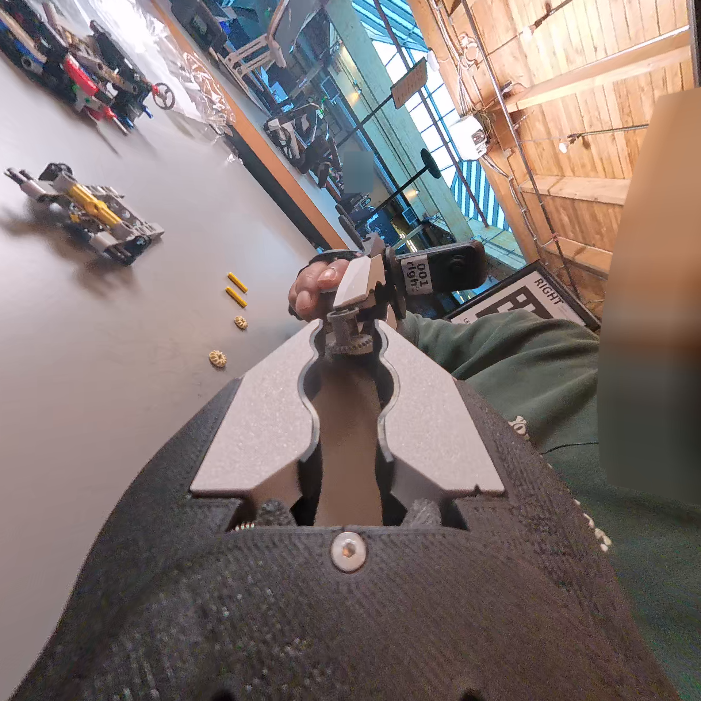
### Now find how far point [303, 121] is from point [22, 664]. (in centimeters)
93.7 centimeters.

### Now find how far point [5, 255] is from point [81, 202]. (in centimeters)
4.9 centimeters.

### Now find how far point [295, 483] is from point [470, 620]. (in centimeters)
4.1 centimeters.

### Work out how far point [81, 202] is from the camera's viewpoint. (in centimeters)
16.5 centimeters.

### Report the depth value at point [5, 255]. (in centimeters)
13.6 centimeters.

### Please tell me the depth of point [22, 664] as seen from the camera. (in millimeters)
79 millimeters.

